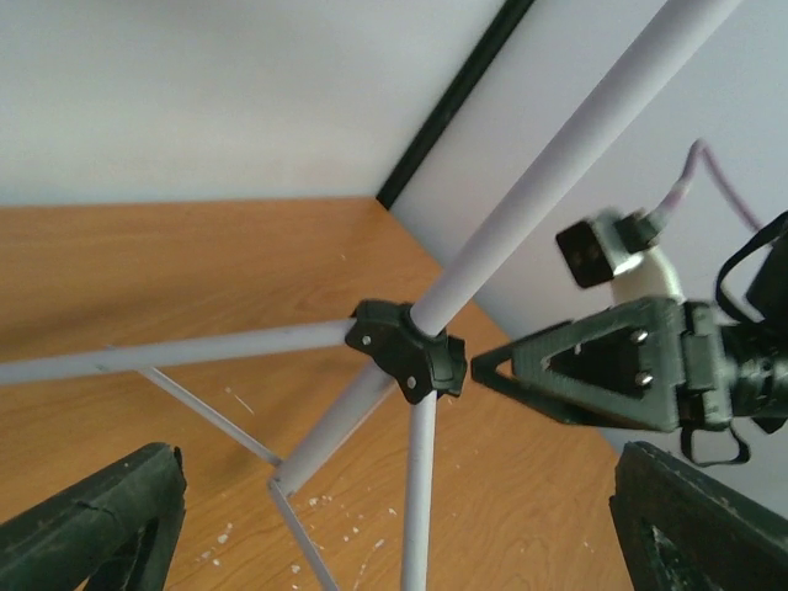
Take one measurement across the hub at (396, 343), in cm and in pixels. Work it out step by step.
Physical size ≈ 6.6 cm
Opposite edges: (353, 313), (461, 389)
Size in pixels = √((461 - 353)² + (389 - 313)²) = 132 px
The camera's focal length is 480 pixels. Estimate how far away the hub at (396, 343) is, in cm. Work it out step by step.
Distance = focal length · physical size / size in pixels = 480 · 6.6 / 132 = 24.0 cm
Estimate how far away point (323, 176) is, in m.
0.76
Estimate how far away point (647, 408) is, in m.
0.23
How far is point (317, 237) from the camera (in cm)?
69.8
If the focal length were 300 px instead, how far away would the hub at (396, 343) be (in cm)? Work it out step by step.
Distance = focal length · physical size / size in pixels = 300 · 6.6 / 132 = 15.0 cm
